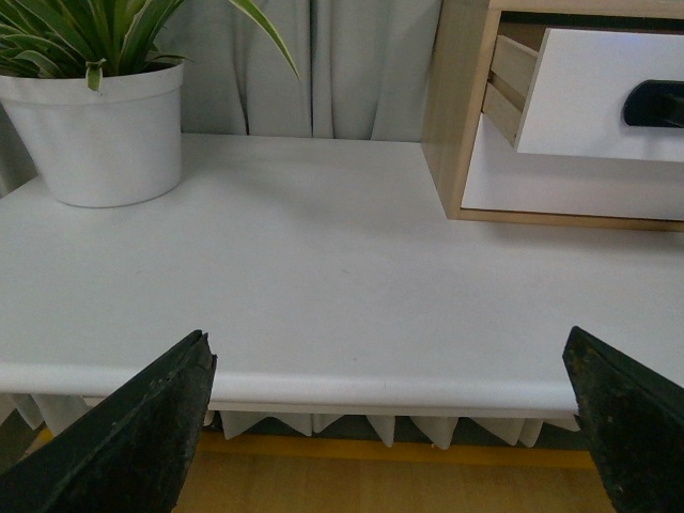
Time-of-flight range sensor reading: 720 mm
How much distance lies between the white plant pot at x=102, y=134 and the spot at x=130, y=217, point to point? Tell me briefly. Between the white plant pot at x=102, y=134 and the spot at x=130, y=217, the distance is 3.4in.
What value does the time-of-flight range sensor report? 720 mm
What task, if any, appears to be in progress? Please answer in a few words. Possibly opening or closing a drawer
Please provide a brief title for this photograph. Gripper View of a White Tabletop
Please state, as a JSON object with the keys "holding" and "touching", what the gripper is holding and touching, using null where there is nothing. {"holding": null, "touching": null}
